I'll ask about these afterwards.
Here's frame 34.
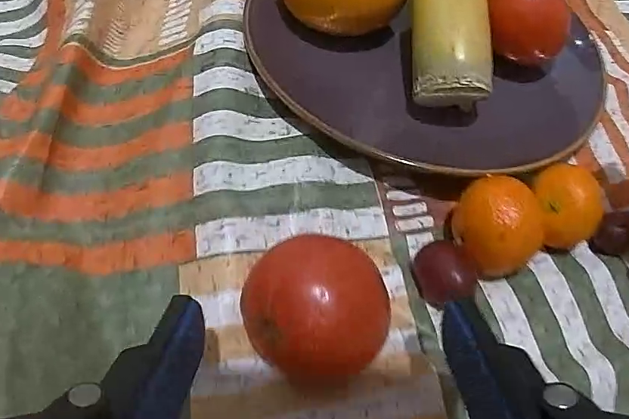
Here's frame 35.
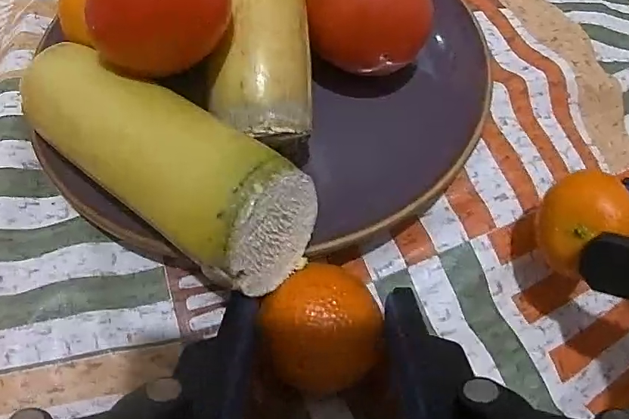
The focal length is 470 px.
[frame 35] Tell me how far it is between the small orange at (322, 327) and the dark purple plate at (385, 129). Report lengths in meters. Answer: 0.085 m
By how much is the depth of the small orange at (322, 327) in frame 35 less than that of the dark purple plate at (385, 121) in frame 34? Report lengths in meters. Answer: 0.085 m
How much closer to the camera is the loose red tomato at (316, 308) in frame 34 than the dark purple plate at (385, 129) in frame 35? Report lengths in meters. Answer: 0.049 m
